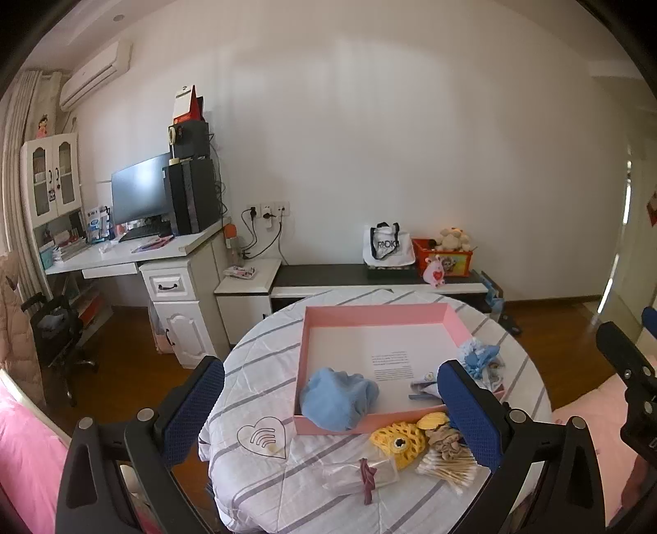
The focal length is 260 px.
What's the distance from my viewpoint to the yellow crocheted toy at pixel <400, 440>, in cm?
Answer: 27.5
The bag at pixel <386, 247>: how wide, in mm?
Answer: 296
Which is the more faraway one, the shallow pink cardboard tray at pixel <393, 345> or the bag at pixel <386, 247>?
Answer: bag
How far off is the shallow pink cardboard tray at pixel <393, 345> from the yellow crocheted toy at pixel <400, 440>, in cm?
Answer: 20.8
